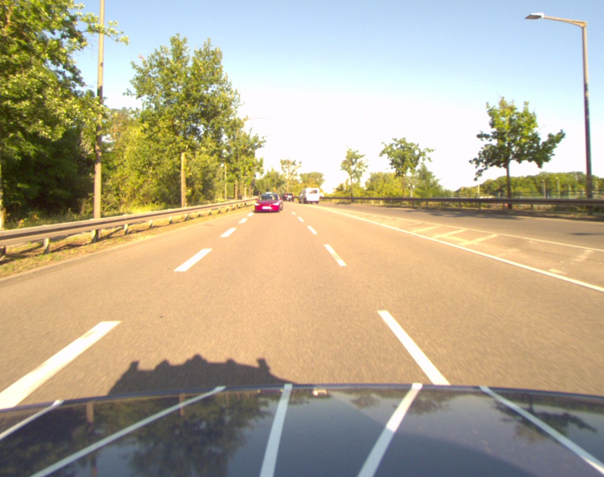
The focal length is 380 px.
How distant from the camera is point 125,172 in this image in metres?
28.9

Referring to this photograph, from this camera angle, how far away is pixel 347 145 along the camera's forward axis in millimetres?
45208

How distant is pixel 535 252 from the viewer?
960cm

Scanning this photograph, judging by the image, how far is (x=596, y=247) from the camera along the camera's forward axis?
10105 mm

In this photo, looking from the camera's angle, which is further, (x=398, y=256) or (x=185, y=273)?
(x=398, y=256)

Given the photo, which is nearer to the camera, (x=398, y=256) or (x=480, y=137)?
(x=398, y=256)

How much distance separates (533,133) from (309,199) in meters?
28.0

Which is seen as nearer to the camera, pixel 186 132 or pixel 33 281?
pixel 33 281

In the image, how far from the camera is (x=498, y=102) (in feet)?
68.0

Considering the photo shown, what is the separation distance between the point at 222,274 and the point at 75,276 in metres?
3.24

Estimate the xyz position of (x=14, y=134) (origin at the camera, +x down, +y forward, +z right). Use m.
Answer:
(-2.63, 9.16, -7.29)

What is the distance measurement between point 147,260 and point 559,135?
20605 mm

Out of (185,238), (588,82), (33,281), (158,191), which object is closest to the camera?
(33,281)

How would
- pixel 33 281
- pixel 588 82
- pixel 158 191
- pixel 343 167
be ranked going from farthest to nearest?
1. pixel 343 167
2. pixel 158 191
3. pixel 588 82
4. pixel 33 281

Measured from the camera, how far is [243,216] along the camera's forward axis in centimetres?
2524

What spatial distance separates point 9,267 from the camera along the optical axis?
8089 millimetres

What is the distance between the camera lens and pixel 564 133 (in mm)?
19423

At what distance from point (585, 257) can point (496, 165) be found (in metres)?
15.4

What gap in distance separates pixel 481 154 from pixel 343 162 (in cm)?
2311

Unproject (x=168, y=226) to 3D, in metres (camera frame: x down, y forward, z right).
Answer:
(-0.56, 16.92, -6.00)

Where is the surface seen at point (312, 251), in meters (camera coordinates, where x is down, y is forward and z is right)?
(0.32, 10.65, 0.25)

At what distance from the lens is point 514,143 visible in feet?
67.3

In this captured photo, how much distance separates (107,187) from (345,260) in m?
19.7
